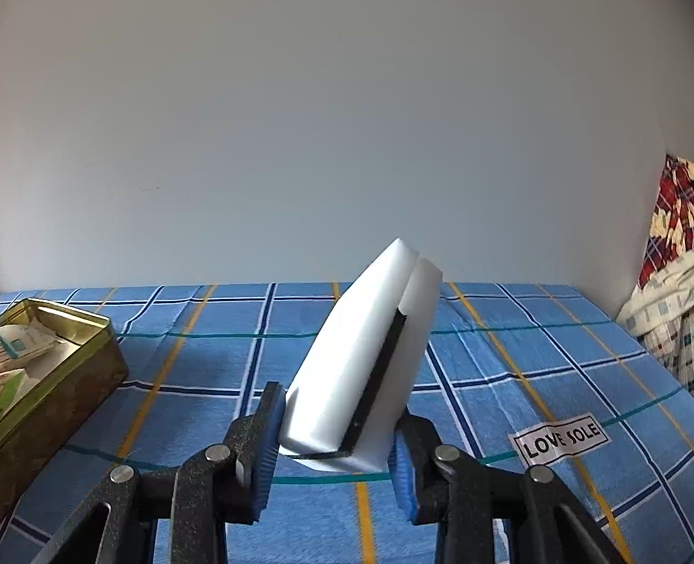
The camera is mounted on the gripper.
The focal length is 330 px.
<question>Taking 890mm as the threshold, is the point at (558, 178) beyond it from the camera? Write 1 for yes and 0 for no.</question>
<answer>0</answer>
<question>Taking 100mm as the threshold, is the blue checked bedsheet near (218, 365) beyond it from the camera? Write 1 for yes and 0 for no.</question>
<answer>1</answer>
<question>Taking 100mm as the threshold, is the point at (462, 389) beyond it from the camera? Write 1 for yes and 0 for no.</question>
<answer>1</answer>
<question>Taking 100mm as the threshold, is the point at (562, 360) beyond it from the camera? Write 1 for yes and 0 for no.</question>
<answer>1</answer>
<question>Taking 500mm as the threshold, is the point at (529, 430) beyond it from the camera? Write 1 for yes and 0 for no.</question>
<answer>0</answer>
<question>Taking 900mm as the threshold, is the point at (542, 272) beyond it from the camera? Write 1 for yes and 0 for no.</question>
<answer>0</answer>
